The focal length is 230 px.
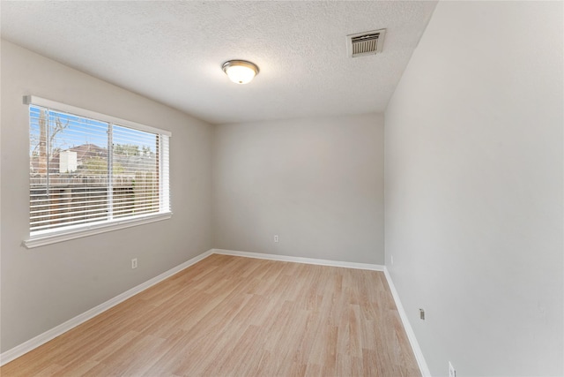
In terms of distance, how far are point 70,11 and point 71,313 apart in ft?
8.43

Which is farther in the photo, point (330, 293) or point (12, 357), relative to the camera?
point (330, 293)

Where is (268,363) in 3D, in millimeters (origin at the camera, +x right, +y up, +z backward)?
(-108, -1374, -1775)

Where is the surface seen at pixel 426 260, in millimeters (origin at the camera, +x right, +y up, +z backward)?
(1024, -511, -1593)

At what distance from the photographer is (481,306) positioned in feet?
3.05

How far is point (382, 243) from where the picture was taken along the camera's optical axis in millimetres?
3611

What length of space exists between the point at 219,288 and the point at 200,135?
2582mm

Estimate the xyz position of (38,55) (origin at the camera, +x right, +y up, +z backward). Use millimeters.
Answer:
(-2120, 1158, -1961)

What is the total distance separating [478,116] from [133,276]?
357 cm

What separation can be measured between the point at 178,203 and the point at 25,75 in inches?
83.4

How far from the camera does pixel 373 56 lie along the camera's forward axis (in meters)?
1.97

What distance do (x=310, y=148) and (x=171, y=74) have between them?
2328mm

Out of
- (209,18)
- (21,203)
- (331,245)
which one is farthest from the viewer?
(331,245)

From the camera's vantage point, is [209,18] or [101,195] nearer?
[209,18]

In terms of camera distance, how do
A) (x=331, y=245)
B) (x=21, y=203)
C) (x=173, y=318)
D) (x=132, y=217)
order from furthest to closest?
1. (x=331, y=245)
2. (x=132, y=217)
3. (x=173, y=318)
4. (x=21, y=203)

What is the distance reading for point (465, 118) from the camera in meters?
1.05

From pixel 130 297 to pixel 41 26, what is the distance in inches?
108

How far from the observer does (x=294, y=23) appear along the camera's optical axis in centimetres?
157

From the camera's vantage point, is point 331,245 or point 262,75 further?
point 331,245

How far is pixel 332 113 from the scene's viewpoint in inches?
144

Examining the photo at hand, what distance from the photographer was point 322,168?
3855mm

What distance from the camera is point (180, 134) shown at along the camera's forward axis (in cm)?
357

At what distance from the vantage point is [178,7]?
1.44 meters
